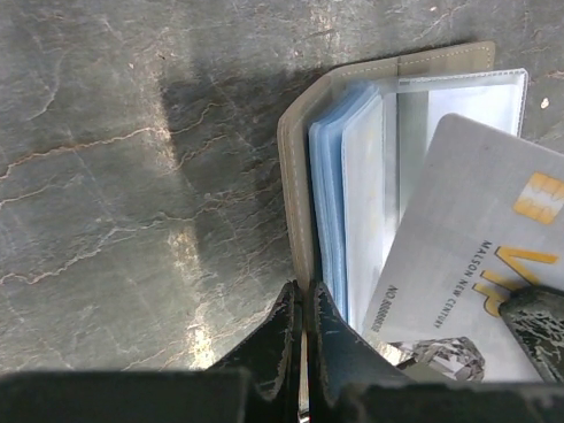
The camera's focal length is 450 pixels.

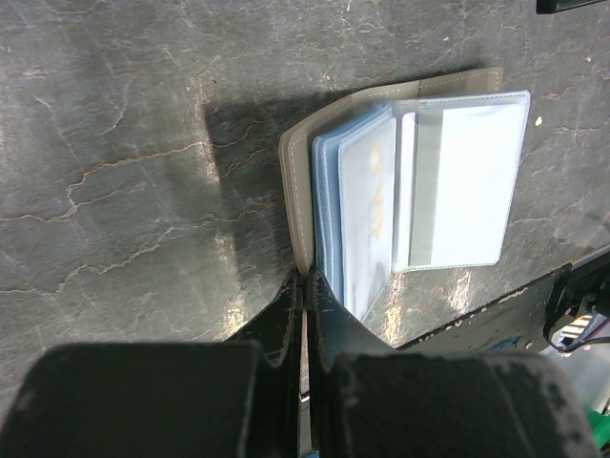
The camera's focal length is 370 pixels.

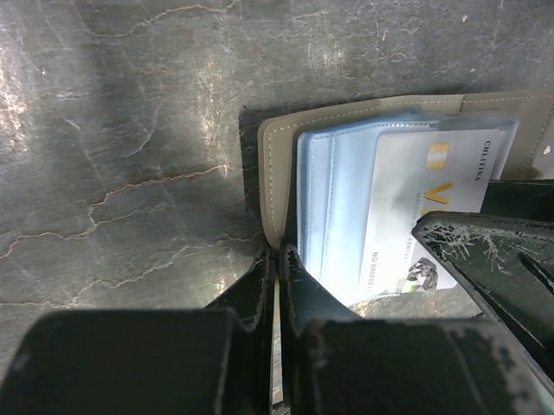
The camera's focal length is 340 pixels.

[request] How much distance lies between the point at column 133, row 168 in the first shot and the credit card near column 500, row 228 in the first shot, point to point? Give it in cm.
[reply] around 11.2 cm
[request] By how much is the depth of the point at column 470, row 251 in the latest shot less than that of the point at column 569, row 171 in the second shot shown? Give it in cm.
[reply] 17.0 cm
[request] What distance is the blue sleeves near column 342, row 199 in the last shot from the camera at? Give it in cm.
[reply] around 13.5 cm
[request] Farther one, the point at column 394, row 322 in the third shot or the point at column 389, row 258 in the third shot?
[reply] the point at column 389, row 258 in the third shot
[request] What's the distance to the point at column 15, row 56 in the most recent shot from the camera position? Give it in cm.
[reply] around 8.6 cm
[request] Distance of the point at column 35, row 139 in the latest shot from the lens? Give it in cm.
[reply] around 9.5 cm
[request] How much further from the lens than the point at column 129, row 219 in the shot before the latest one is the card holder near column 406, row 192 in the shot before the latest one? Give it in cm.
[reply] around 5.0 cm
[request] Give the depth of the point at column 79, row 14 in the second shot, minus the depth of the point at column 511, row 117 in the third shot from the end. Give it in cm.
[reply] -6.9 cm
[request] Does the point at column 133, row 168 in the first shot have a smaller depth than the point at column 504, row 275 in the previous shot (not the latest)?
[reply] yes
